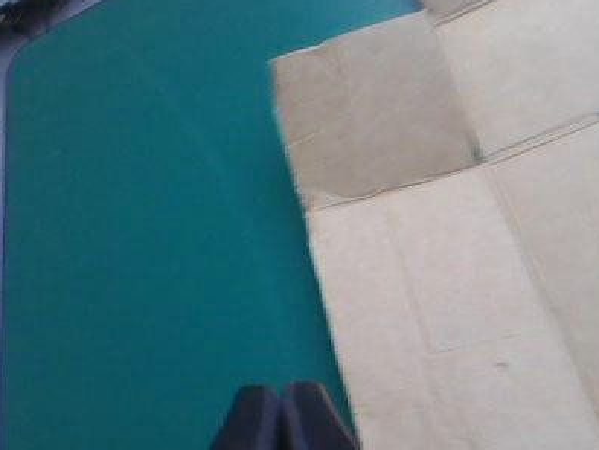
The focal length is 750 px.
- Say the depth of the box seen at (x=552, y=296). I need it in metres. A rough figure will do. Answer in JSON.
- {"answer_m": 0.34}
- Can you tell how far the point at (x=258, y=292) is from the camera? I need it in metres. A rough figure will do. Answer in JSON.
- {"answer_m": 0.42}
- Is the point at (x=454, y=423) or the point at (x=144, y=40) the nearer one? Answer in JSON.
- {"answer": "point at (x=454, y=423)"}
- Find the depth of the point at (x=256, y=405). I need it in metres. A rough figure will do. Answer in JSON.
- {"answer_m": 0.11}
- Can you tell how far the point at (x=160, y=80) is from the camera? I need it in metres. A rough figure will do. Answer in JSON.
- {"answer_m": 0.54}
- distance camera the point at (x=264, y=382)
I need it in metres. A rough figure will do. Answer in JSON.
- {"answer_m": 0.39}
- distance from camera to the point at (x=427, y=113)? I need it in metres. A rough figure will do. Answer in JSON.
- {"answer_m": 0.42}
